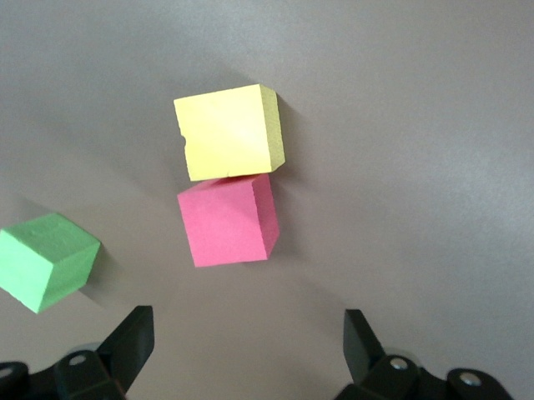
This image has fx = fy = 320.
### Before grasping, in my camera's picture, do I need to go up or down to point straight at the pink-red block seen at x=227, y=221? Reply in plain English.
Going by the hand-eye camera, the hand must shift toward the pink-red block seen at x=227, y=221 up.

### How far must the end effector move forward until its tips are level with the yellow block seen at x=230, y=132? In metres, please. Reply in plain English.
The fingertips would draw level with the yellow block seen at x=230, y=132 after a forward move of 0.067 meters.

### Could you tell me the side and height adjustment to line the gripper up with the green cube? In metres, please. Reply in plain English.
The sideways and vertical offset from the gripper's axis to the green cube is 0.188 meters left and 0.003 meters up.

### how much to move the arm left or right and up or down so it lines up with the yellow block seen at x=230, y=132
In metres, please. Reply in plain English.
Aiming the tool tip at the yellow block seen at x=230, y=132 without moving forward requires 0.017 meters left and 0.106 meters up.

